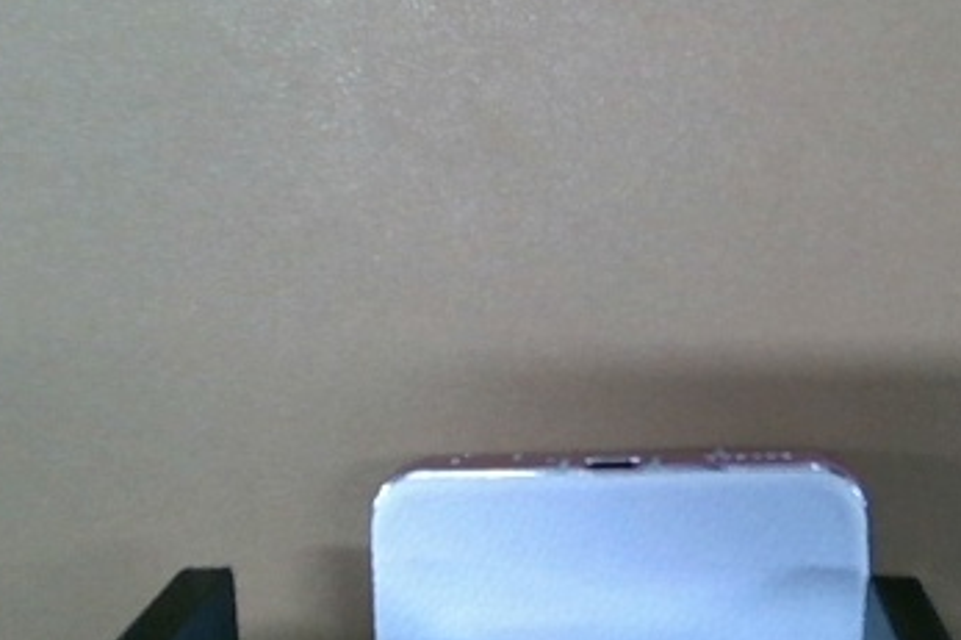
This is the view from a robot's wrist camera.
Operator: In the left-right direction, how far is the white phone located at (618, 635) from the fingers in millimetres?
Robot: Should be 9 mm to the right.
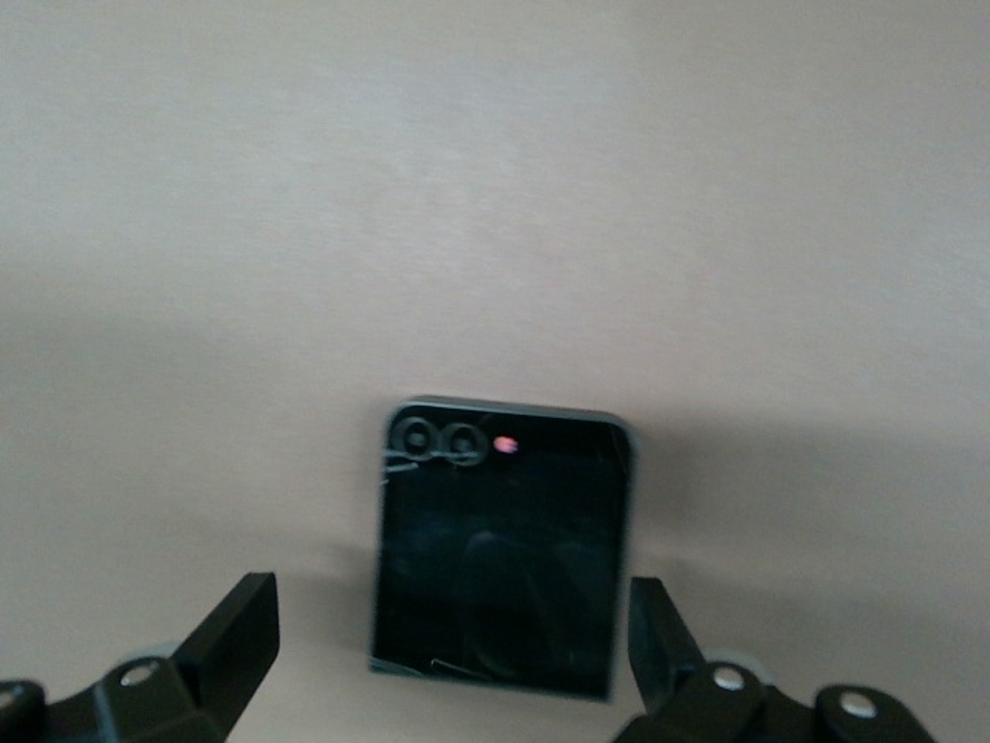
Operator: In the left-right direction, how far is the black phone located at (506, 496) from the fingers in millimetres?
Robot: Should be 13 mm to the right.
